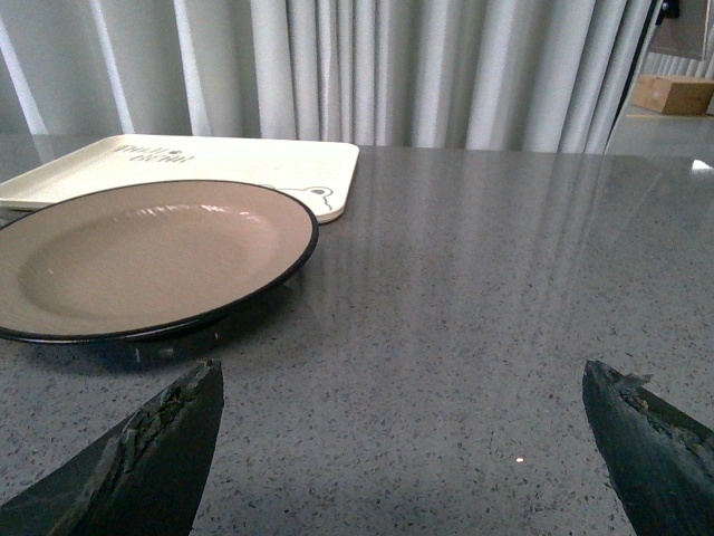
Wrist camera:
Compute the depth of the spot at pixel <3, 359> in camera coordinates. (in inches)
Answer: 10.5 inches
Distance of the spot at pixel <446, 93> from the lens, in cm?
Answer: 67.8 centimeters
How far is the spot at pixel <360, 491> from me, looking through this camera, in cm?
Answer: 19.8 centimeters
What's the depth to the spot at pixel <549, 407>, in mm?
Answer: 243 millimeters
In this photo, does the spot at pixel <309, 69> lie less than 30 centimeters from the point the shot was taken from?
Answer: No
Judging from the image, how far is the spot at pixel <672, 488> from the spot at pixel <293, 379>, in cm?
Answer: 20.6 centimeters
